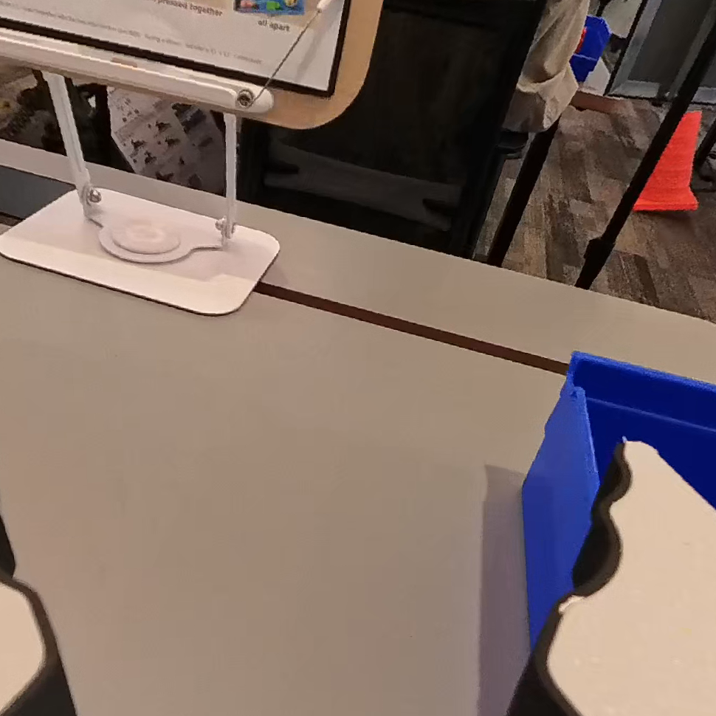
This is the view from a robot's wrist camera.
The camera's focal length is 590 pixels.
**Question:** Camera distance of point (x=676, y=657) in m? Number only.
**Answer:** 0.071

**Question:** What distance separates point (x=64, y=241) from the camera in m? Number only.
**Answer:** 0.539

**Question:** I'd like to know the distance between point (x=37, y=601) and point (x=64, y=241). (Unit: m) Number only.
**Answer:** 0.537

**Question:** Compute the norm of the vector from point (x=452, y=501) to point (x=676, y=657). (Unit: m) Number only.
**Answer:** 0.320

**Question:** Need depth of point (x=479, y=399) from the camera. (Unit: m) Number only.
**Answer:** 0.484

